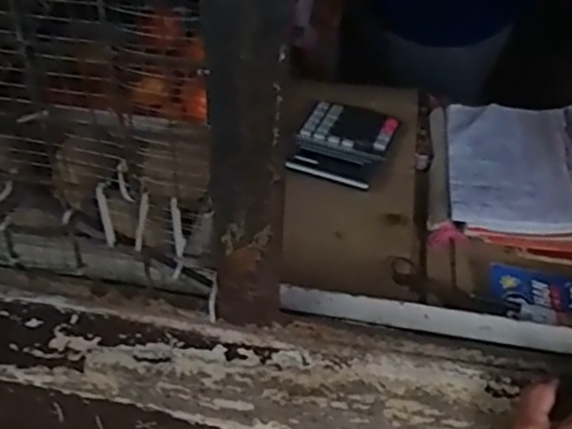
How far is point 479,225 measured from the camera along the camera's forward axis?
0.723 meters

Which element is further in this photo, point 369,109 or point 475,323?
point 369,109

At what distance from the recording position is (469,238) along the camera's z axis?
29.02 inches

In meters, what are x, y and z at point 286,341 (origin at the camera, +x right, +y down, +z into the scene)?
(0.000, 0.099, 0.544)

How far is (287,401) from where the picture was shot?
1.664 ft

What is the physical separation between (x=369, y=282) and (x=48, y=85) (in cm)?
37.2

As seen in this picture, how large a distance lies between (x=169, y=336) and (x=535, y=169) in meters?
0.453

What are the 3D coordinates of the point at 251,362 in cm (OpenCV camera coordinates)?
(-2.6, 11.2, 52.8)

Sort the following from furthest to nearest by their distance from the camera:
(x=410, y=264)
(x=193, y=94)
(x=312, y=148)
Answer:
(x=312, y=148) > (x=410, y=264) > (x=193, y=94)

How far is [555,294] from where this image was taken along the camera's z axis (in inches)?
26.49

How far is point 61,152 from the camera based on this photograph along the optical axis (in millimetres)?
465

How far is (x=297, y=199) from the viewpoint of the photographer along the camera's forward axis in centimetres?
73.7

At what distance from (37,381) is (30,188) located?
141 millimetres

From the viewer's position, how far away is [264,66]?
38.6 centimetres

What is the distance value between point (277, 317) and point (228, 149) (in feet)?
0.548

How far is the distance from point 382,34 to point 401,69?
0.112m

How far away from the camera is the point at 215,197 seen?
454 millimetres

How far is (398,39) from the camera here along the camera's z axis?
1397 mm

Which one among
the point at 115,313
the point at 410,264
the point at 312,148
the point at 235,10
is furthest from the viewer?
the point at 312,148

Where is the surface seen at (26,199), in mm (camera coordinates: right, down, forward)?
(-183, -11, 492)

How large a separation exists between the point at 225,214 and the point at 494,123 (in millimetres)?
480

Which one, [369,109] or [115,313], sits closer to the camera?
[115,313]
